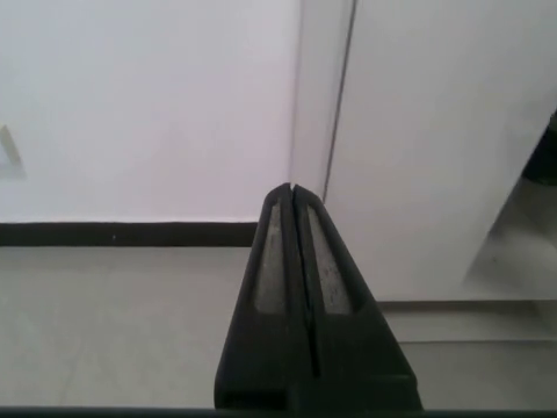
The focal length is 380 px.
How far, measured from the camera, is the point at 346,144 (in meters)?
0.40

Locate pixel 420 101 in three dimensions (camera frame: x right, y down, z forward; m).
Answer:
(0.141, -0.107, 0.384)

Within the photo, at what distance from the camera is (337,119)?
387 millimetres

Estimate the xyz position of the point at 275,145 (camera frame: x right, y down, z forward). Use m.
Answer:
(-0.007, -0.112, 0.671)

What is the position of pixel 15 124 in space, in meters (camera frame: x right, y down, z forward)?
(-0.445, -0.142, 0.611)

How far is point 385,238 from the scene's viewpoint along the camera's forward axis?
0.50 metres

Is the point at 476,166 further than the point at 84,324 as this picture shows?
No

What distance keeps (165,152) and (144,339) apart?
332 mm

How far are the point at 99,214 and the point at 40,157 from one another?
0.15 m

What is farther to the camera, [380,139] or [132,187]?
[132,187]

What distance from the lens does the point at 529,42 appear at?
357mm

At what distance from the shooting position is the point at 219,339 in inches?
25.81

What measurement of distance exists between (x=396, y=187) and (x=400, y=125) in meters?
0.08

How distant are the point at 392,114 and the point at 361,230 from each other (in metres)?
0.16

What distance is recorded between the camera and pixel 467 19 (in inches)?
13.34

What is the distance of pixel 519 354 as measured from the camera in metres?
0.70

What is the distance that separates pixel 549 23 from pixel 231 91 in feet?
1.36

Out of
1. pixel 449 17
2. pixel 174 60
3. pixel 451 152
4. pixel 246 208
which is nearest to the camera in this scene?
pixel 449 17

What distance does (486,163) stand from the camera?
0.44m

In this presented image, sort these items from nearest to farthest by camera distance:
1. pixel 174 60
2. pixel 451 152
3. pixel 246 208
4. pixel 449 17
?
pixel 449 17 < pixel 451 152 < pixel 174 60 < pixel 246 208

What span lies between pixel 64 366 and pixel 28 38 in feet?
1.71

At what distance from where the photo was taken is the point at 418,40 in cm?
34.6

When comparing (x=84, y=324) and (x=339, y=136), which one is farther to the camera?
(x=84, y=324)
